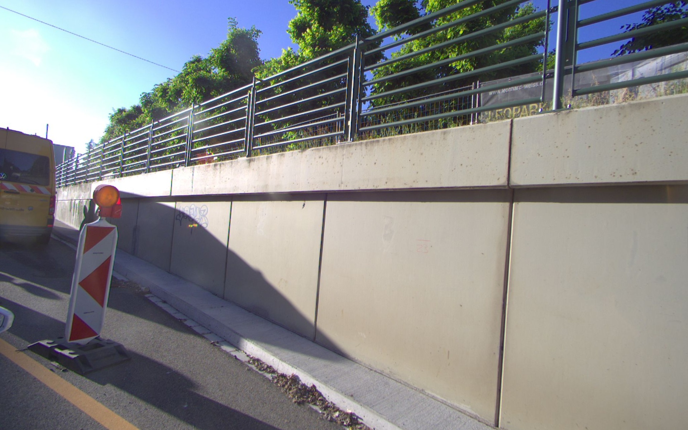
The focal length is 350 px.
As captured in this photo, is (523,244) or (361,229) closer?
(523,244)

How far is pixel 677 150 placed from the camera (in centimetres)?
205

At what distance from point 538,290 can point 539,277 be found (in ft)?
0.28

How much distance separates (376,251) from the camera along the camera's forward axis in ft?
11.5

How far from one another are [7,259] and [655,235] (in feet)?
31.5

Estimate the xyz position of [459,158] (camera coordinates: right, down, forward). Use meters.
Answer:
(0.93, -0.52, 2.90)

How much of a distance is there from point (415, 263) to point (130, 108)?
41.4 m

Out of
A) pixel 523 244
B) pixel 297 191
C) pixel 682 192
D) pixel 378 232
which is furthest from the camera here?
pixel 297 191

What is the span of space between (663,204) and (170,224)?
23.0 feet

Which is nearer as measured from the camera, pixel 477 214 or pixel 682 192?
pixel 682 192

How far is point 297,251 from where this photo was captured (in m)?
4.26

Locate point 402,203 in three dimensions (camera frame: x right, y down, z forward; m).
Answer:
(0.54, -0.19, 3.33)

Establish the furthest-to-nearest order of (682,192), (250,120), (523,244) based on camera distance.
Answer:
(250,120), (523,244), (682,192)

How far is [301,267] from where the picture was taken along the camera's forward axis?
13.8ft

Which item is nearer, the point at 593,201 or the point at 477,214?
the point at 593,201

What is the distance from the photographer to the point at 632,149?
218 cm

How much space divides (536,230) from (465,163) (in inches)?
28.4

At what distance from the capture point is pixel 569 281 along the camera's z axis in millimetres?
2434

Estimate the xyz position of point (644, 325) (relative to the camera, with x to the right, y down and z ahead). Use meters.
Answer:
(1.83, 0.59, 2.16)

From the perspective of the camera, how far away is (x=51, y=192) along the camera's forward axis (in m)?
8.13

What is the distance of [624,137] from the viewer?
7.22ft

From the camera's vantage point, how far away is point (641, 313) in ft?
7.15

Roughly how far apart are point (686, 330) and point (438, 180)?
1806mm
